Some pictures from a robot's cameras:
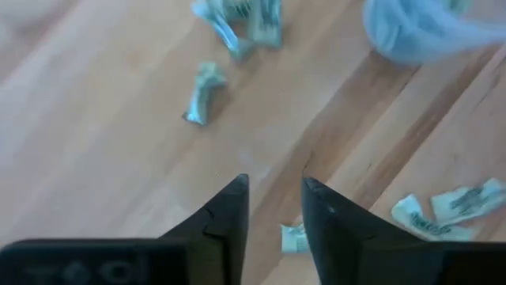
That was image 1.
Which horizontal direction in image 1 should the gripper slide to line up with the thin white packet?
right
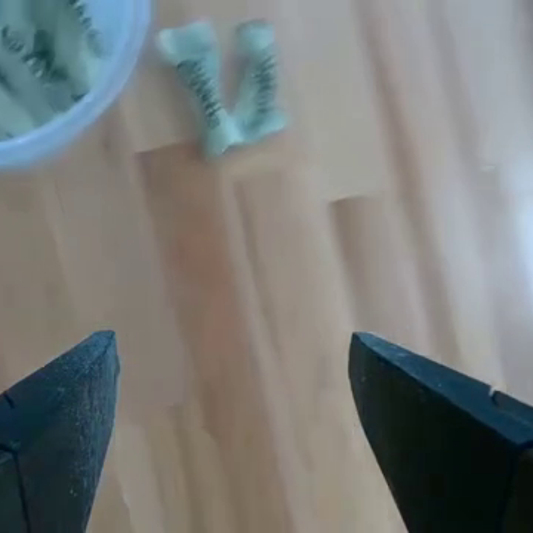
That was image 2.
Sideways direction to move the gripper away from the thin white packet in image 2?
right
